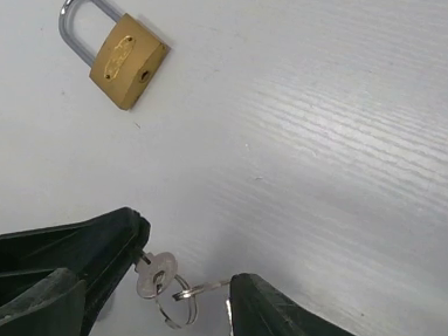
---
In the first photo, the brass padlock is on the left.
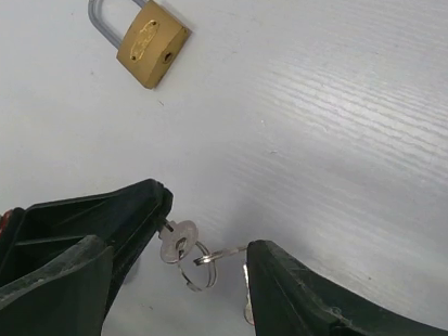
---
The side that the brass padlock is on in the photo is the left.
